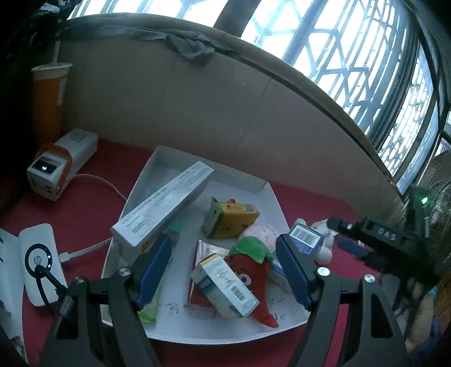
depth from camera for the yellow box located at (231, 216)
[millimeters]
235 millimeters
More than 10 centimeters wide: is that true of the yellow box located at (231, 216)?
no
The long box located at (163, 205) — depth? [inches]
6.6 inches
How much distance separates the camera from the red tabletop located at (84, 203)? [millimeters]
191 millimeters
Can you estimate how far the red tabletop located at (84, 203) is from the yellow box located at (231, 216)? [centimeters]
21.7 centimeters
